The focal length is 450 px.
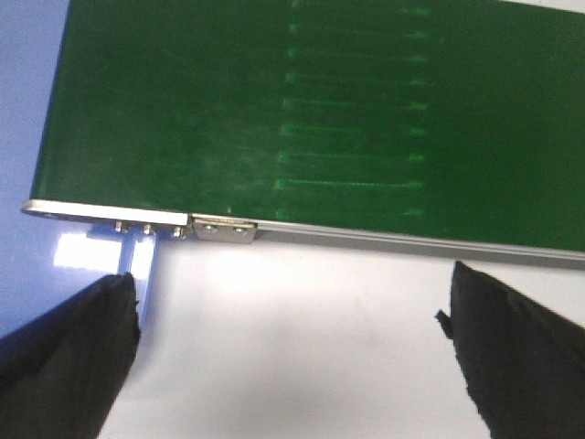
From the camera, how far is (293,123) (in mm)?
245

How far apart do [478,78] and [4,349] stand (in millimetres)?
267

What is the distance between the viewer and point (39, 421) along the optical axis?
2.54 inches

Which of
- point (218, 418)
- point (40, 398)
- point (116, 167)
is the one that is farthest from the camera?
point (218, 418)

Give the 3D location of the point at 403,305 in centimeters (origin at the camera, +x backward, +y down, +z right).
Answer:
(-29.3, 6.9, 7.2)

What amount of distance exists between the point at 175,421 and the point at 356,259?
0.145 m

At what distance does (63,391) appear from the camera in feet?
0.230

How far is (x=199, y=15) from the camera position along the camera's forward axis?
0.247m

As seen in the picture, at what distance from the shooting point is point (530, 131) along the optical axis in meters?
0.264

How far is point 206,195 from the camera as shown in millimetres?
231

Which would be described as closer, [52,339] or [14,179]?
[52,339]

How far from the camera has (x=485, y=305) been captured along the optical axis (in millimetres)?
89

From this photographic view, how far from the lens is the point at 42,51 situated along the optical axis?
29.6 cm

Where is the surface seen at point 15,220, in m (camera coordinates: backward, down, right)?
(-0.273, 0.013, -0.167)

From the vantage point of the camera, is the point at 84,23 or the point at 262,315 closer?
the point at 84,23

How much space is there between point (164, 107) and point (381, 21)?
13.4 centimetres

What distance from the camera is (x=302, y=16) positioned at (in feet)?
0.842

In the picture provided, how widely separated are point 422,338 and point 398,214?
9.8 cm

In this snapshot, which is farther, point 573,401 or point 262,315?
point 262,315

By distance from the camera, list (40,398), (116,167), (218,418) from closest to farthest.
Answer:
(40,398) → (116,167) → (218,418)

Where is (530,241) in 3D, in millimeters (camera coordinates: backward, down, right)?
(-250, 24, 132)

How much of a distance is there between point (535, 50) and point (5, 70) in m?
0.331
